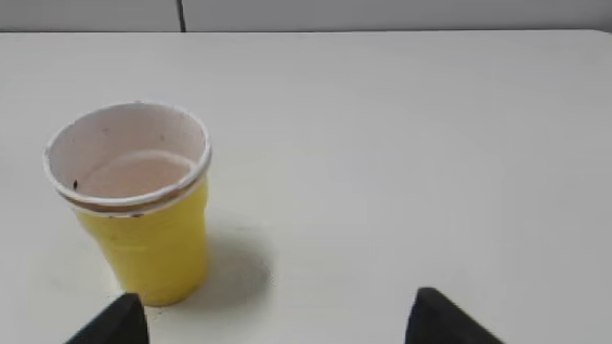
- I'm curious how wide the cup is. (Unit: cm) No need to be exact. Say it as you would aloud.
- six centimetres
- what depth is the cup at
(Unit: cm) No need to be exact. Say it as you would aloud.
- twenty-seven centimetres
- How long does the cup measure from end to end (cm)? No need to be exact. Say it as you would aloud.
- nine centimetres
